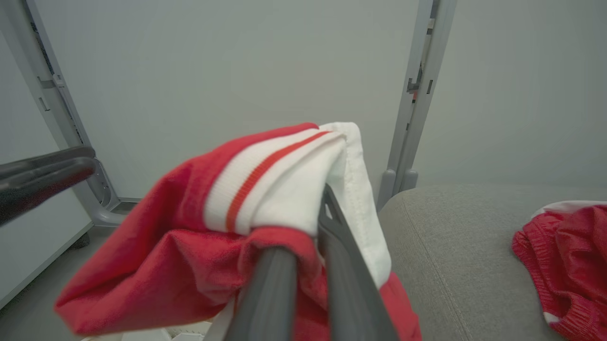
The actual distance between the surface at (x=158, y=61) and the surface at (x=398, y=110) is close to 64 cm.
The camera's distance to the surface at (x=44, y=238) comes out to 57 cm.
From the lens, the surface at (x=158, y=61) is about 59 cm away.
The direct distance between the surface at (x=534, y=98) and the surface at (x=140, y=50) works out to 102 cm.
